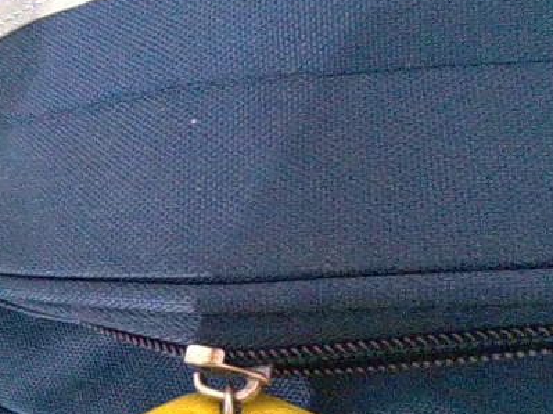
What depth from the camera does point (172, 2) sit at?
11.8 cm

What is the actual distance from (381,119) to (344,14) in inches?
0.87

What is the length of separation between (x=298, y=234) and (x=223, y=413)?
3.6cm

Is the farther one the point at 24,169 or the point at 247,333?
the point at 24,169

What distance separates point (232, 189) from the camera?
0.11 m

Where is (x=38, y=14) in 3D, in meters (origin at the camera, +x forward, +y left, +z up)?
(0.132, 0.060, 0.048)

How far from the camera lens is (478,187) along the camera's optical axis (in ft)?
0.32

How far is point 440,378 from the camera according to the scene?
0.350ft

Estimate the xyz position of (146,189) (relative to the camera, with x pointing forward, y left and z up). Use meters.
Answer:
(0.113, 0.028, 0.004)

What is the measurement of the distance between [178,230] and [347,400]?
0.05 meters

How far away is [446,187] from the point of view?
3.90 inches

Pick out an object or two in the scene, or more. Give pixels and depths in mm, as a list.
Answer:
- backpack (344, 168): 103 mm

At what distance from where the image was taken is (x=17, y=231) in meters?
0.12

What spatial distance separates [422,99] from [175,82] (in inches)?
1.97

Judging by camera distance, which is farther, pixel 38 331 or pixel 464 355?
pixel 38 331

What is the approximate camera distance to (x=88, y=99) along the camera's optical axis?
12.2cm

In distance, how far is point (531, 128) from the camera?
9.9cm

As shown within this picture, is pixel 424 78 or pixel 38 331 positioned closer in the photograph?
pixel 424 78
